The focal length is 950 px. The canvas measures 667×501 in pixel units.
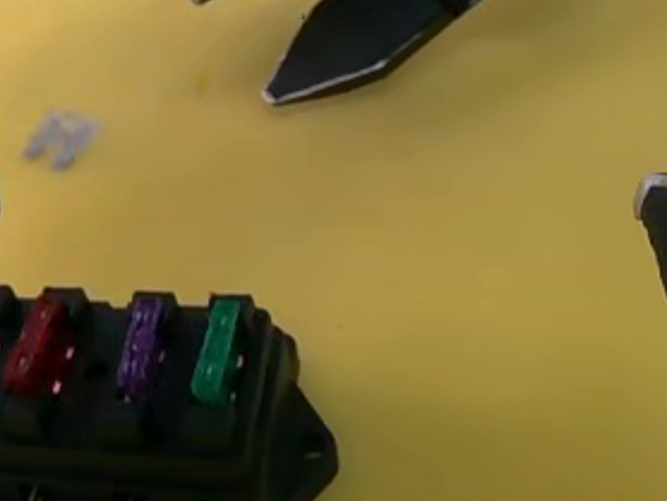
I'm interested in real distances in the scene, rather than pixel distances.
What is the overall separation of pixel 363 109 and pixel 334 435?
0.101m

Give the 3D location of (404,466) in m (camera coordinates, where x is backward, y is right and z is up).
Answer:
(-0.183, 0.013, -0.039)

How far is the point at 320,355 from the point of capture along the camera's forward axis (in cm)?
20.2

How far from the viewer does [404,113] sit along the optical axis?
25.4 cm

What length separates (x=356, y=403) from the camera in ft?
0.633

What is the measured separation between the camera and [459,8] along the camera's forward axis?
253mm

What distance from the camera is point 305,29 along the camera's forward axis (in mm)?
262

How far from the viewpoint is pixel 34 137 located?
26.2 cm

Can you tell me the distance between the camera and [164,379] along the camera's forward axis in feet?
0.556

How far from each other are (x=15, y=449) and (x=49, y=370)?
15 millimetres

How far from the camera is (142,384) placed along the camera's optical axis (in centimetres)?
16.2

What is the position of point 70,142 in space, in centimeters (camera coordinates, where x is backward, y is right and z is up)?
(-25.9, -7.4, 3.0)

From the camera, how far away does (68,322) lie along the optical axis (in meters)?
0.175

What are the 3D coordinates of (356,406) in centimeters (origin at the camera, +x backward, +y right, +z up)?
(-19.3, 0.4, -3.0)
